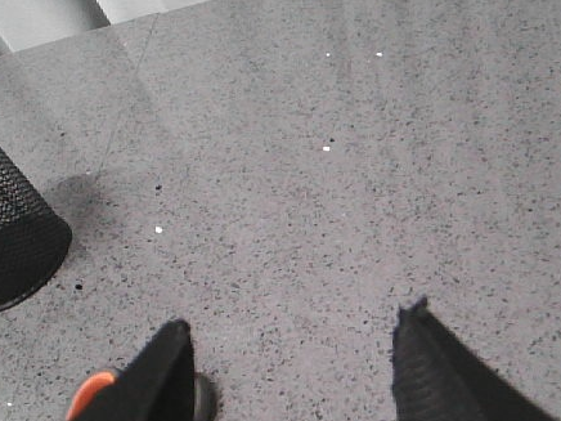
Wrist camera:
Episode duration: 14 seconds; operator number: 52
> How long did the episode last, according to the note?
The episode lasted 14 seconds.
> How far into the scene is the point at (203,401), counting from the camera, in meters? Answer in a sentence.
The estimated depth of the point at (203,401) from the camera is 0.305 m.
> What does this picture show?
A speckled grey surface with a black mesh object at the left, a partly hidden orange and dark object at the bottom, and blurry dark gripper fingers in the foreground.
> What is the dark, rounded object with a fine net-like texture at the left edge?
A black mesh container
> Please tell me the depth of point (327,346) as seen from the camera. [meters] Answer in a sentence.
In this image, the depth of point (327,346) is roughly 0.301 m.
> From where this photo was taken, how far away is point (544,358), in meters? Tell me briefly.
Measured from the camera, point (544,358) is 0.262 m away.
